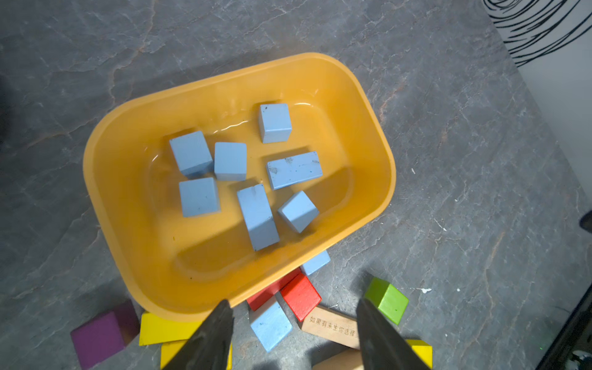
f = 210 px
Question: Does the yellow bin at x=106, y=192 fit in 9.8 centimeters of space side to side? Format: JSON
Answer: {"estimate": false}

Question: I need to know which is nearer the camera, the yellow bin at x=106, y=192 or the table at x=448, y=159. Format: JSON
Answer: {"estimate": "yellow bin"}

